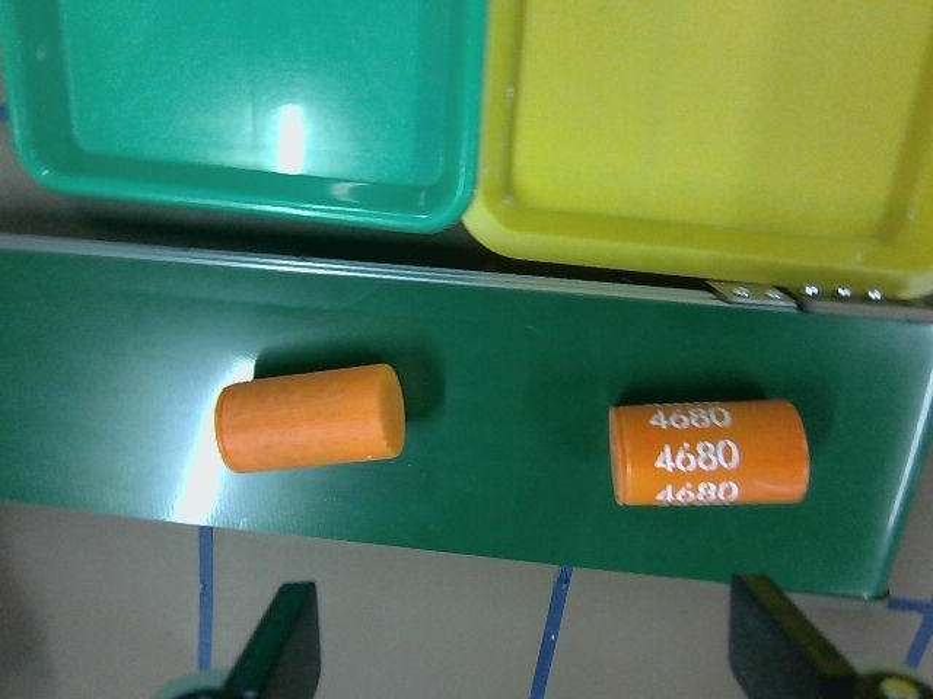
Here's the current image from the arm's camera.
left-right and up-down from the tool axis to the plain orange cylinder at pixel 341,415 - 7 centimetres left; 1 centimetre up.
